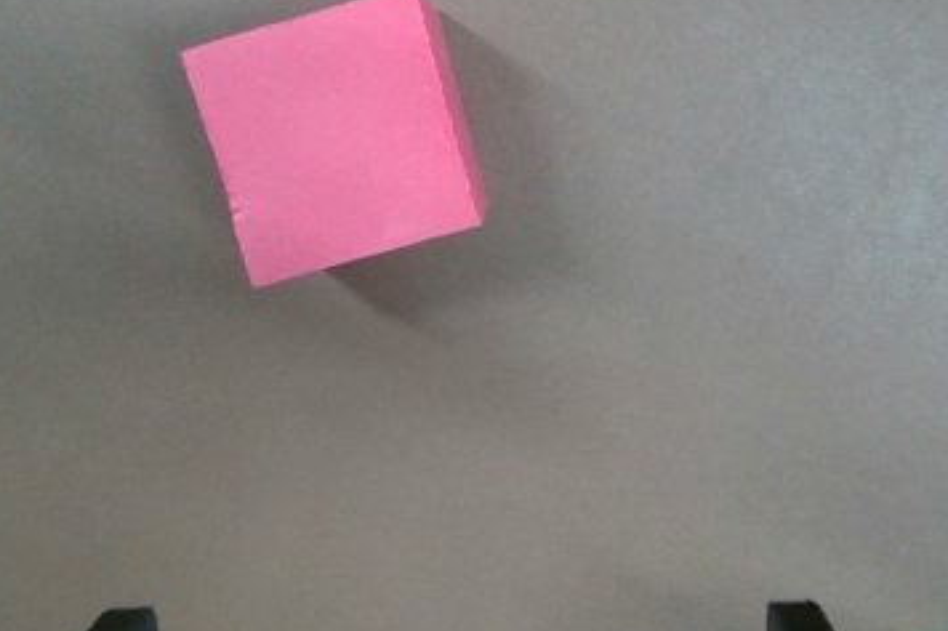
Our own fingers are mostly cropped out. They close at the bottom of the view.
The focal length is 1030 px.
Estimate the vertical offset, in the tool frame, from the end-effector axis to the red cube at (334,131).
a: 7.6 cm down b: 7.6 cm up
b: 7.6 cm up
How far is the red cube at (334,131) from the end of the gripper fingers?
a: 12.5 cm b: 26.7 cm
a: 12.5 cm
